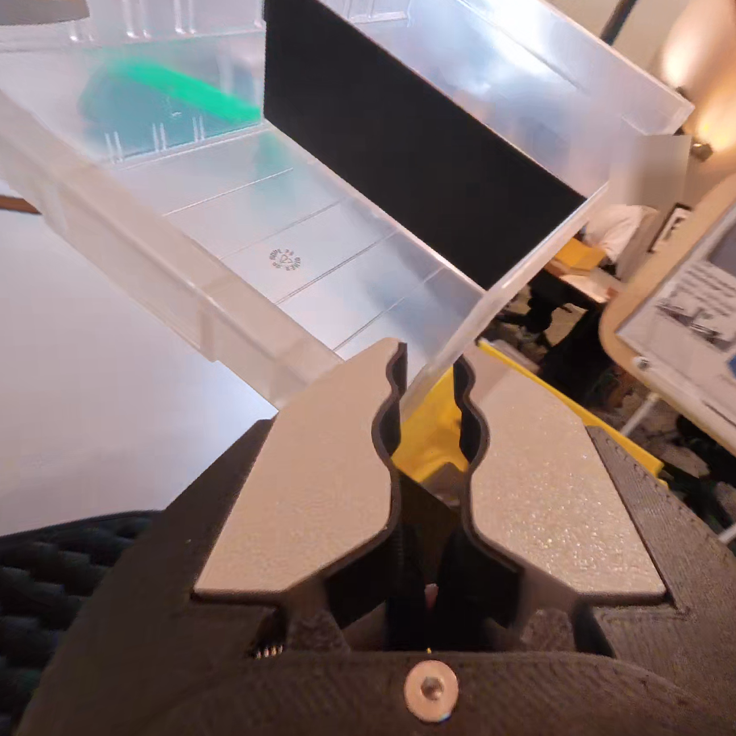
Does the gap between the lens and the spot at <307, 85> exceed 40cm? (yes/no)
no
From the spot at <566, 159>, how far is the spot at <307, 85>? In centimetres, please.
18.0
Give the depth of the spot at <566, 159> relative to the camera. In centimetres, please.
30.3
